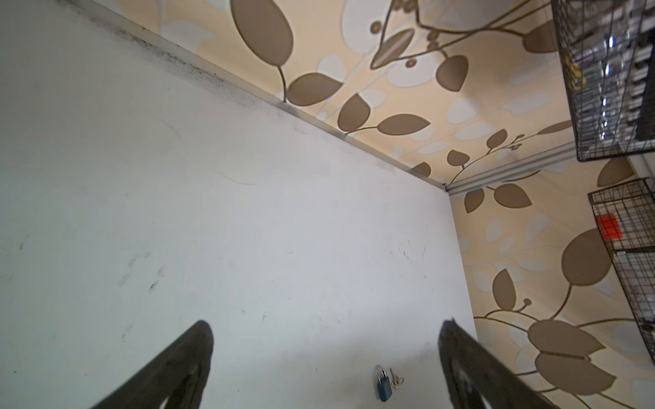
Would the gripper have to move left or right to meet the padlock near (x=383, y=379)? Right, no doubt.
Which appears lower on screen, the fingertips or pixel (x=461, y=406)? In the 2D image, pixel (x=461, y=406) appears lower than the fingertips.
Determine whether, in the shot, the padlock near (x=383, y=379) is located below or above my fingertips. The padlock near (x=383, y=379) appears below the fingertips in the shot.
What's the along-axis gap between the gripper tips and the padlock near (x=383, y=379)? That'd be 15.9 cm.
